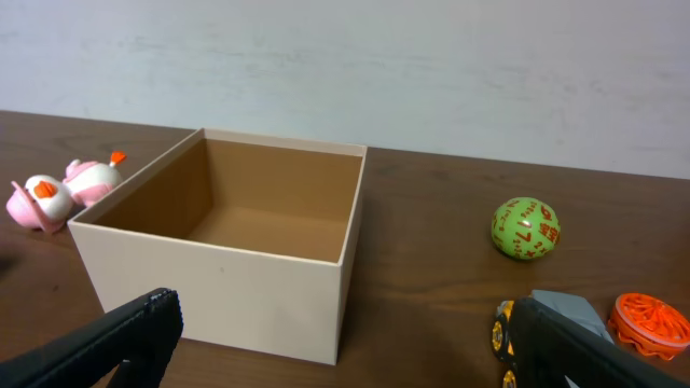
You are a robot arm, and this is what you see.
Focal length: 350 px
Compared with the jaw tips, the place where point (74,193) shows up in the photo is higher.
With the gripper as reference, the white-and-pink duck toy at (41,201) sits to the left.
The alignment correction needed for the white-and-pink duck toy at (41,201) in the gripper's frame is 30.4 cm left and 8.1 cm down.
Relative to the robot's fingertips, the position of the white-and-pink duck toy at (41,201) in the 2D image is higher.
